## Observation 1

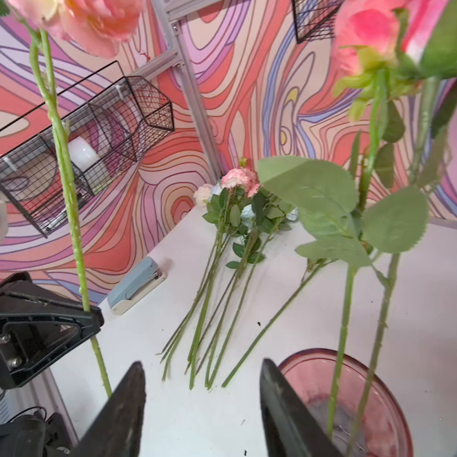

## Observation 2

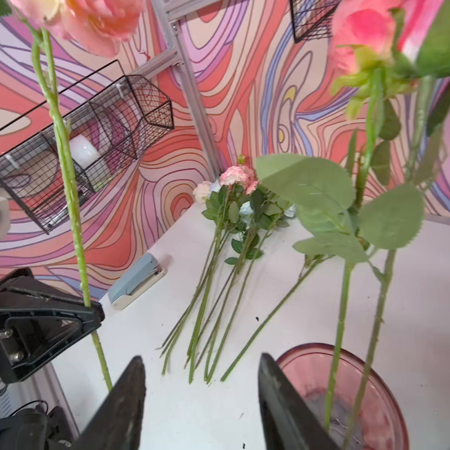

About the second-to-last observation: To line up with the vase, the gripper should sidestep right.
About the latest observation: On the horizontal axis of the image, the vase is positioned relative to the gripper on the right.
